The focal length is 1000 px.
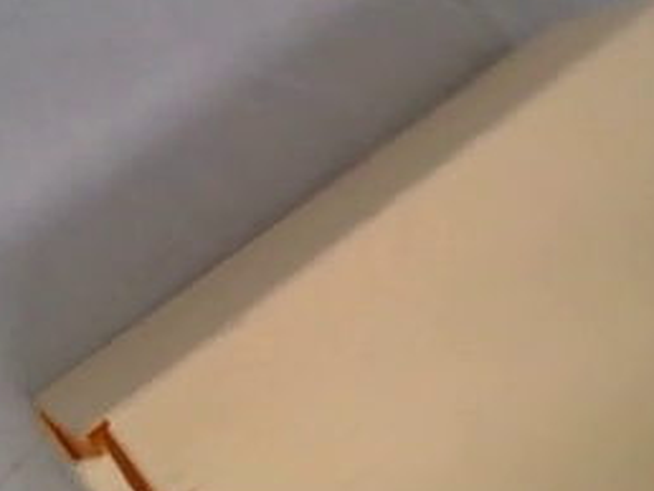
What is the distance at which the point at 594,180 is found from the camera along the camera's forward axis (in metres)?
0.193

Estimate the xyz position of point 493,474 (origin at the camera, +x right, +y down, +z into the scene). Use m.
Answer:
(0.030, 0.042, 0.182)

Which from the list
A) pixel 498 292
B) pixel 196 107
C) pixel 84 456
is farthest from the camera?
pixel 196 107

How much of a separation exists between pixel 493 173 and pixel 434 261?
0.020 metres

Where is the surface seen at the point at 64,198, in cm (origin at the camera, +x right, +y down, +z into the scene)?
(-5.1, -0.9, 18.9)

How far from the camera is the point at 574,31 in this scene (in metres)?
0.222

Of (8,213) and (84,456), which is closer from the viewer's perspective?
(84,456)

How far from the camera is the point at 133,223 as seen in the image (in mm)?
197

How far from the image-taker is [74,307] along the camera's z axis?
7.49 inches

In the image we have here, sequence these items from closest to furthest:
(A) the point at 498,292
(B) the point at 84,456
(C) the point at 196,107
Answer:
(B) the point at 84,456 → (A) the point at 498,292 → (C) the point at 196,107

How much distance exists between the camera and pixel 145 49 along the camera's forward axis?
7.79 inches

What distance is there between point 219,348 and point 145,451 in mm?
20

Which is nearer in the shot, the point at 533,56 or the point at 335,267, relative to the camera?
the point at 335,267

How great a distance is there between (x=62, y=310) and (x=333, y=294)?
0.183 ft

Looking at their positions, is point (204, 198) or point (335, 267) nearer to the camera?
point (335, 267)

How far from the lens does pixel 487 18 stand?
245 mm

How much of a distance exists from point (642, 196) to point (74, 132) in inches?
4.37

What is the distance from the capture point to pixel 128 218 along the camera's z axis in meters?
0.196

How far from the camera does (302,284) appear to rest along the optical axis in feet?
0.547

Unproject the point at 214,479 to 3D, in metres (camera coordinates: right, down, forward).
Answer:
(-0.018, 0.038, 0.159)

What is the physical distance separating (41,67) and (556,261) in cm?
10.3

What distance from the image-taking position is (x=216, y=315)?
6.74 inches

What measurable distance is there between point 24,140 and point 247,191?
0.048 m
